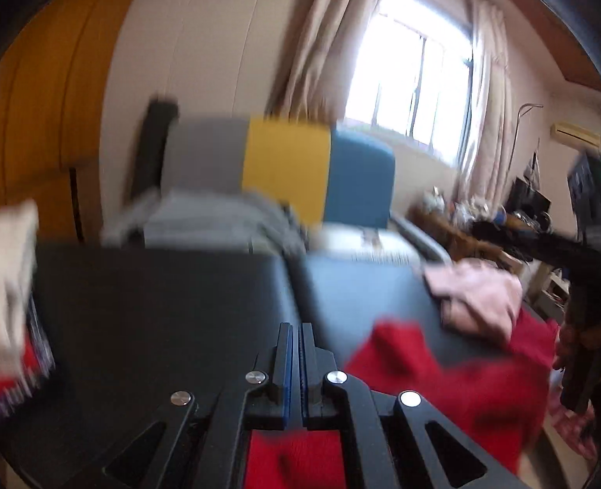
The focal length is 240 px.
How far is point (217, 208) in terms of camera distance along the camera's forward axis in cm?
82.6

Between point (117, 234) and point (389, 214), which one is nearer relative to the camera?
point (117, 234)

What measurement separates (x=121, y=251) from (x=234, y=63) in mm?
1104

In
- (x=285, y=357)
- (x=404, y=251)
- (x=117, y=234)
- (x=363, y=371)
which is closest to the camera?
(x=285, y=357)

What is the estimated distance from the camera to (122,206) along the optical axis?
1.140 meters

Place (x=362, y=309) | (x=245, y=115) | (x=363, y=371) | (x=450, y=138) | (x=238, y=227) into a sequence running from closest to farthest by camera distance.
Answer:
1. (x=363, y=371)
2. (x=362, y=309)
3. (x=238, y=227)
4. (x=245, y=115)
5. (x=450, y=138)

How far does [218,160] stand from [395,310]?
90.0 centimetres

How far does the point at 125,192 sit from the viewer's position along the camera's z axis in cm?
111.5

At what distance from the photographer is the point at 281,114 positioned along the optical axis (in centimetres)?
109.0

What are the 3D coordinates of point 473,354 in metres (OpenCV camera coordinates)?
(0.339, 0.203, 0.338)

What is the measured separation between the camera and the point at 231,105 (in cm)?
107.9

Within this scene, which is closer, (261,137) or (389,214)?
(261,137)

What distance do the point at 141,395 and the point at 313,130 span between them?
3.684 ft

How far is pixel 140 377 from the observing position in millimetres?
215

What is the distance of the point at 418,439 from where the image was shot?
0.041 meters

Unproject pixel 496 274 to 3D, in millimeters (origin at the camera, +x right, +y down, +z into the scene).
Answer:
(544, 70, 498)

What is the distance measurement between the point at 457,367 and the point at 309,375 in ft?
1.282

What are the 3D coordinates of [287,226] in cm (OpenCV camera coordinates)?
(-4.9, -7.0, 92.4)

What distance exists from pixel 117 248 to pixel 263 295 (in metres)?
0.395

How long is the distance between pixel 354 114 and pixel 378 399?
4.986 ft

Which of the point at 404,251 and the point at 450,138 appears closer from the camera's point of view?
the point at 404,251

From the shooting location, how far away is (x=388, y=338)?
0.317 m

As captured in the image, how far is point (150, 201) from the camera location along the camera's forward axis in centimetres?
83.2
